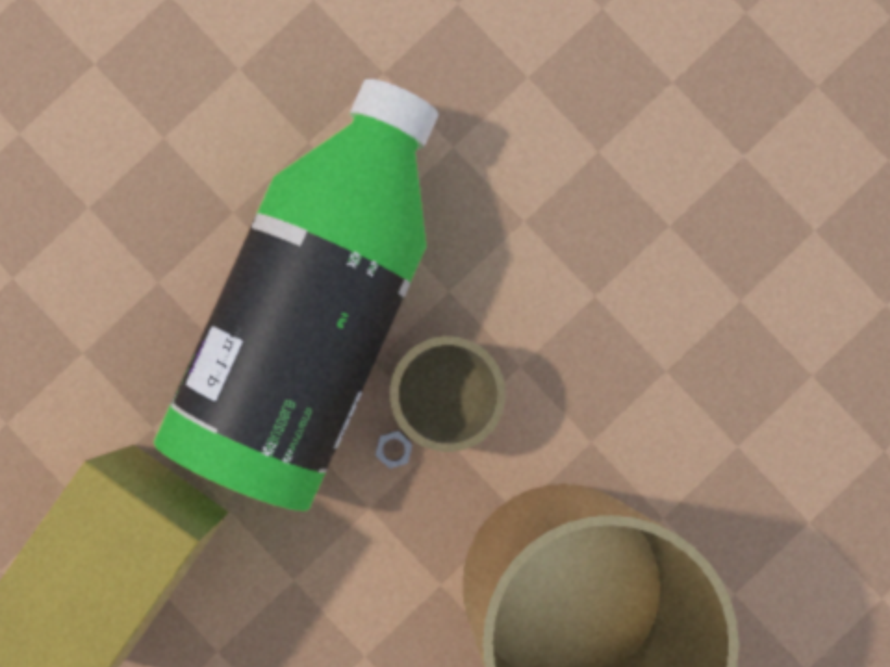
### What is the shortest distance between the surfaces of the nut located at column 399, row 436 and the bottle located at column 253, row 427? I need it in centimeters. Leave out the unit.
2.0

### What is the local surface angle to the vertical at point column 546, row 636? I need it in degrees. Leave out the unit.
90

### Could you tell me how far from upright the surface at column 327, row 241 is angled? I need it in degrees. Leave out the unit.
89

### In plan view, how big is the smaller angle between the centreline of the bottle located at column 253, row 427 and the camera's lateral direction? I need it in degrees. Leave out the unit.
66

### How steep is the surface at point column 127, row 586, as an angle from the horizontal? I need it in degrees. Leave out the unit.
0

